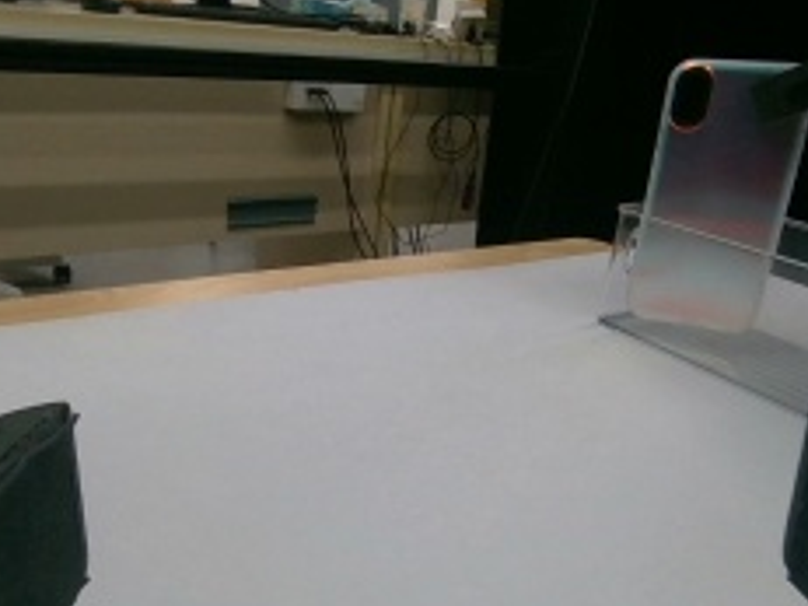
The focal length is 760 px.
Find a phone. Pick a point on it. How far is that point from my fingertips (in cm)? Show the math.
Where the fingertips would meet: at (415, 435), depth ~ 11.4 cm
Phone: at (729, 152), depth ~ 42.4 cm
Forward = object depth - fingertip depth = 42.4 - 11.4 = 31.0 cm
Right of the fingertips ~ 20.3 cm
Down from the fingertips ~ -13.8 cm
Distance = sqrt(forward**2 + right**2 + down**2) = sqrt(31.0**2 + 20.3**2 + (-13.8)**2) = 39.5 cm
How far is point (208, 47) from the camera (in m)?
1.29
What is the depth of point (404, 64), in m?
1.33
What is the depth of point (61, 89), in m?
1.28
